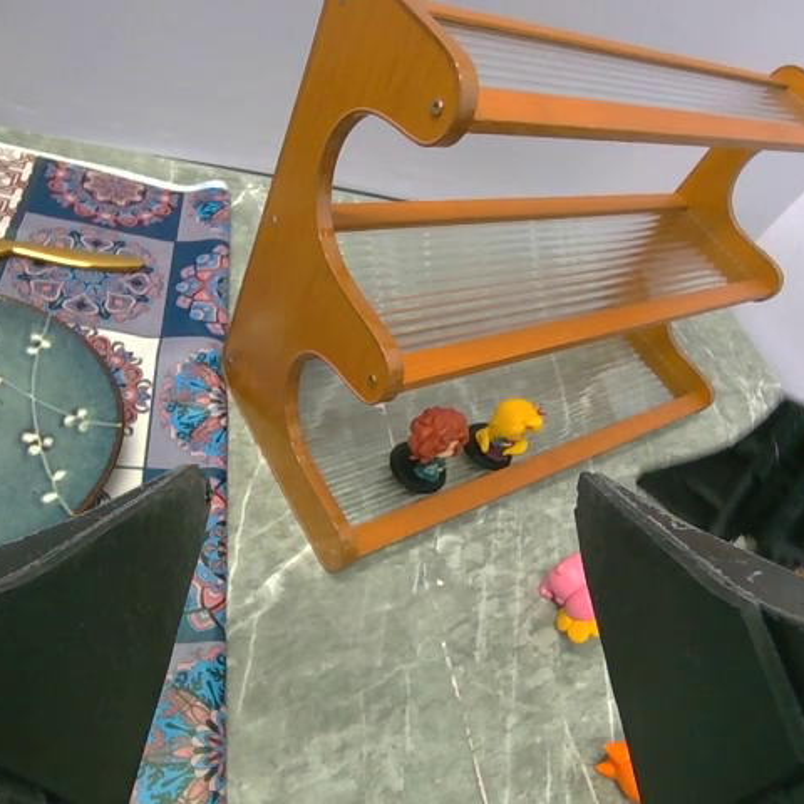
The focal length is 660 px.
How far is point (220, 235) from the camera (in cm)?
59.1
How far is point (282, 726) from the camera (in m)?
0.376
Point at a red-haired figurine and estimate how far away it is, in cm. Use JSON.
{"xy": [439, 436], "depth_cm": 46.4}
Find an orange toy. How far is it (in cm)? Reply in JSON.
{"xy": [610, 762], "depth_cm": 43.4}
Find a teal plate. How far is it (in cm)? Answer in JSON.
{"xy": [4, 431], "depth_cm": 40.4}
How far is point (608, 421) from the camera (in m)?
0.669
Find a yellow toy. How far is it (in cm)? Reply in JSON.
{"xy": [498, 439], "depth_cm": 51.6}
